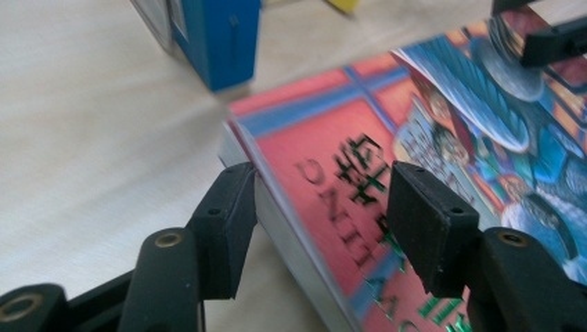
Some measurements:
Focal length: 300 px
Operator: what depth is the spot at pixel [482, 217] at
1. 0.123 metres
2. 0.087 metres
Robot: 1. 0.123 metres
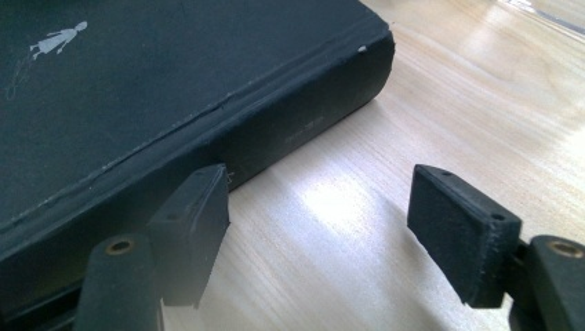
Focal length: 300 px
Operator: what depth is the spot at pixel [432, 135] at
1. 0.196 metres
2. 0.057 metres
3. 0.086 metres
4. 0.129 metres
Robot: 4. 0.129 metres
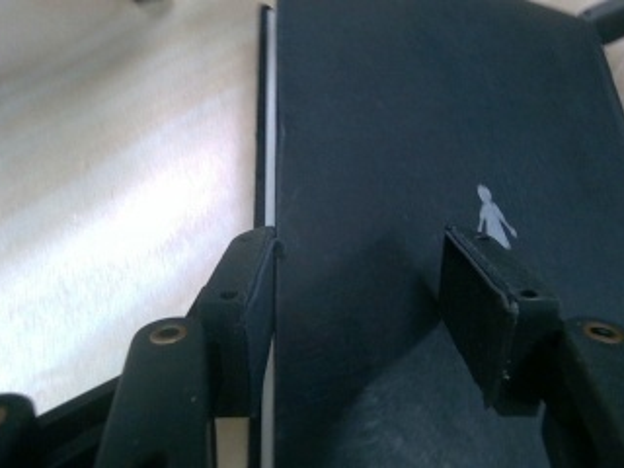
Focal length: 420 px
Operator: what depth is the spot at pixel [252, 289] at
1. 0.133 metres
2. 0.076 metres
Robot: 2. 0.076 metres
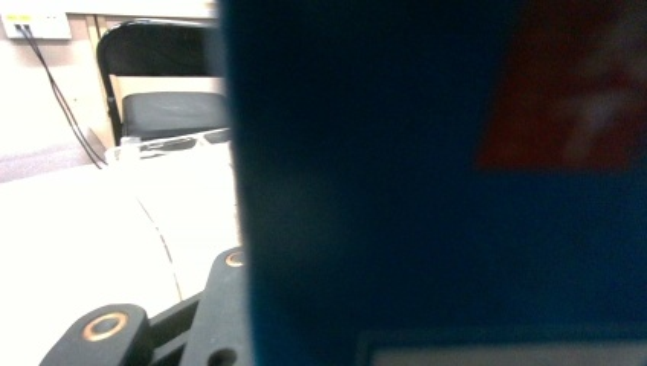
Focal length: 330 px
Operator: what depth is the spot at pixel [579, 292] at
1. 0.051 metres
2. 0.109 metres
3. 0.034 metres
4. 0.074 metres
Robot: 1. 0.051 metres
